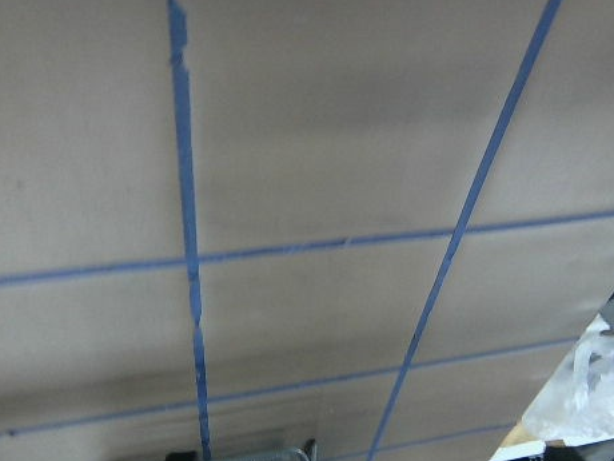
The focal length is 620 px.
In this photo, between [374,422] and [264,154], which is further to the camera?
[374,422]

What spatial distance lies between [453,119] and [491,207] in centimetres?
12.1

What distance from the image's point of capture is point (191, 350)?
0.601 metres

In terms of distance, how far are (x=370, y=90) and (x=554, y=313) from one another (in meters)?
0.431

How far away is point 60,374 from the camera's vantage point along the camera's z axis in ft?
1.897

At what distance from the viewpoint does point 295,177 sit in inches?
17.73

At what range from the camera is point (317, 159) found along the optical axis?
0.442 metres

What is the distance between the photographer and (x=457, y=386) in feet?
2.597

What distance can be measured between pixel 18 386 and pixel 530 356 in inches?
23.07

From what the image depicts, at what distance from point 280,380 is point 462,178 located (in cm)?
31.5

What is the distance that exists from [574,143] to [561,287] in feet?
0.740

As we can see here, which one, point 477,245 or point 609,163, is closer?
point 609,163

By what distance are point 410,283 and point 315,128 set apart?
9.34 inches

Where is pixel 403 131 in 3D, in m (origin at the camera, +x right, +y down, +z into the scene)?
(0.069, -0.071, 0.445)

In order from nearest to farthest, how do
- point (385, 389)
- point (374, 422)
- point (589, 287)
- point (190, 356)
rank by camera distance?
point (190, 356)
point (589, 287)
point (385, 389)
point (374, 422)

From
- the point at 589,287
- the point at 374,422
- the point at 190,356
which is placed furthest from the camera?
the point at 374,422

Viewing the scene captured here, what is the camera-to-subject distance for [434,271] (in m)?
0.596

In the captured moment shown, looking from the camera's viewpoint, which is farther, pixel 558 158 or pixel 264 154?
pixel 558 158

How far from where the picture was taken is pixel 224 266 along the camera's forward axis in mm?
513

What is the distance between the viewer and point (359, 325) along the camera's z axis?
635 millimetres

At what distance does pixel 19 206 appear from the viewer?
413mm

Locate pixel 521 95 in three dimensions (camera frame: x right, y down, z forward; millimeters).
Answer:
(154, -97, 445)

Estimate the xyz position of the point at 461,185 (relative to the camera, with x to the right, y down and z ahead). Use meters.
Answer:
(0.126, -0.037, 0.506)
